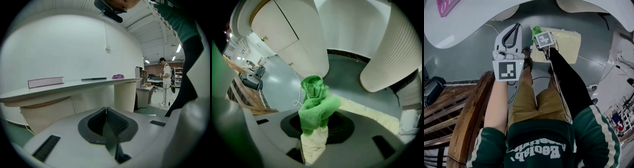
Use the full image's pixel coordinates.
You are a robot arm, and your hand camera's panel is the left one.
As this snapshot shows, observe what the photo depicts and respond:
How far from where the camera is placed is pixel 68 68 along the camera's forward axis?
0.526m

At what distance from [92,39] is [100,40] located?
14.5 cm

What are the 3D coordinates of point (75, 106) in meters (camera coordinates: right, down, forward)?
(-0.133, 0.106, 0.192)

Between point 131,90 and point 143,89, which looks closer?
point 131,90

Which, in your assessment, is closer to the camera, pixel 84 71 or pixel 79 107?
pixel 79 107

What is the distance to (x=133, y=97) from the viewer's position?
0.551m

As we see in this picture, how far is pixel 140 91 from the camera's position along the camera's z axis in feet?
4.184

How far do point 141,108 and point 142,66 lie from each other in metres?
1.595

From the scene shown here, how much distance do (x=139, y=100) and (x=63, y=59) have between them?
202.9 cm

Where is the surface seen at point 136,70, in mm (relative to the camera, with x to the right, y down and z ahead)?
(929, -371, 1286)

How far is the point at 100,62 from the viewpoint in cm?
74.4

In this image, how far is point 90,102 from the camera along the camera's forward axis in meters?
0.697

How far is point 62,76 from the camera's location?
499 mm

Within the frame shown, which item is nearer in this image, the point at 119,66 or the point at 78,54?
the point at 78,54

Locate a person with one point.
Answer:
(167,81)

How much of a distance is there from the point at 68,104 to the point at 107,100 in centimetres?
75.8

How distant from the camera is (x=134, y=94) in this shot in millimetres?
557

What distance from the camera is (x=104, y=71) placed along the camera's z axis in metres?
0.790

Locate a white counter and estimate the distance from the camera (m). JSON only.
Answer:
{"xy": [65, 88], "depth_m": 0.109}

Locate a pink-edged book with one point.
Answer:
(46,81)
